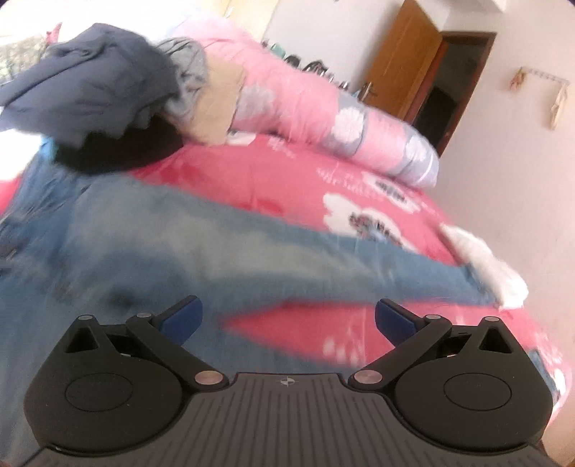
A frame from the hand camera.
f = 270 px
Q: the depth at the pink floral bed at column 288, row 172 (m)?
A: 0.61
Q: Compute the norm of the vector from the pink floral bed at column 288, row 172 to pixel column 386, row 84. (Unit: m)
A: 2.12
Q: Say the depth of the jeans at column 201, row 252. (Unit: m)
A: 0.26
